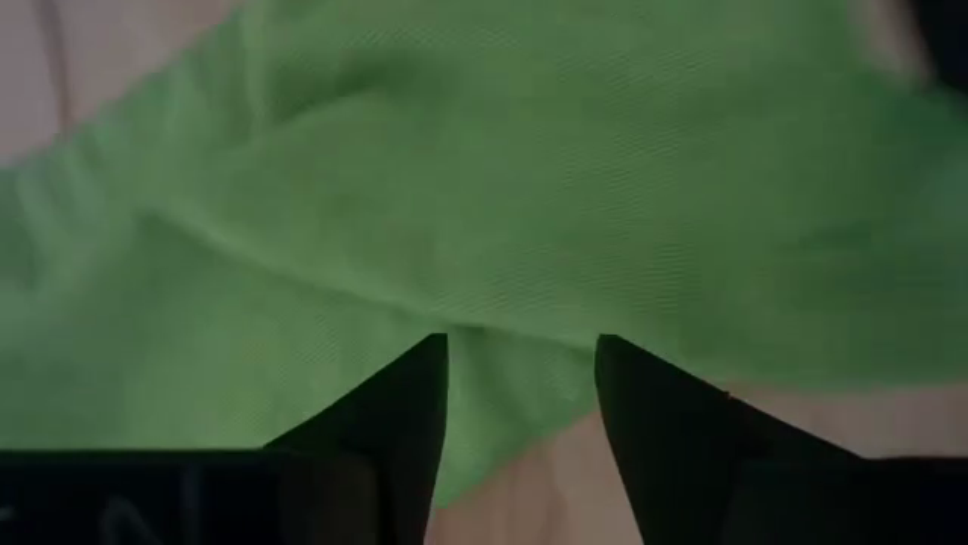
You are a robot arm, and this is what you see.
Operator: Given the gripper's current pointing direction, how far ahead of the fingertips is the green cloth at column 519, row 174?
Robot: 89 mm.
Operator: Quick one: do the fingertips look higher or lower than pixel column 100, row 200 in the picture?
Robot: Lower.
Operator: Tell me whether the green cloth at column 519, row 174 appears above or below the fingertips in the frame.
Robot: Above.
